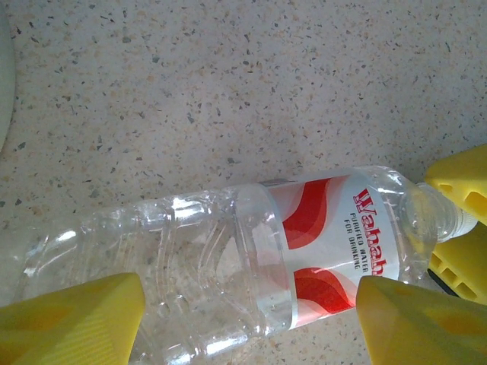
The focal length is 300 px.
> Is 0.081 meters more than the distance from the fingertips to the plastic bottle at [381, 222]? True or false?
true
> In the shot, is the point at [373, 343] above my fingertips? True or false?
false
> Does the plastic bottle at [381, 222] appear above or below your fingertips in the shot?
above
